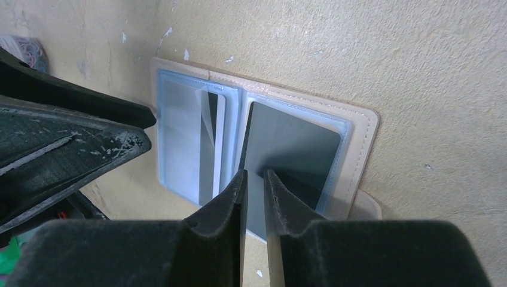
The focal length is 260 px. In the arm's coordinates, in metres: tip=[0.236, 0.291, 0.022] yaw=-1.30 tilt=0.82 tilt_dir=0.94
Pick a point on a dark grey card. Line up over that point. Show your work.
Dark grey card: at (293, 155)
Spot straight below the gripper: (264, 169)
Error right in the image ≈ 0.019 m
Error up in the image ≈ 0.012 m
Image right, in the arm's axes = (cos(yaw), sin(yaw)) = (cos(-1.30), sin(-1.30)) = (0.267, -0.964)
Image up, in the arm's axes = (-sin(yaw), cos(yaw)) = (0.964, 0.267)
Move = error right * image right + error up * image up = 0.019 * (0.267, -0.964) + 0.012 * (0.964, 0.267) = (0.017, -0.015) m
New position = tip + move = (0.236, 0.291) + (0.017, -0.015) = (0.253, 0.276) m
Length of the move = sqrt(0.017^2 + (-0.015)^2) = 0.023 m
Lined up already (within 0.02 m)? 0.023 >= 0.02, so no
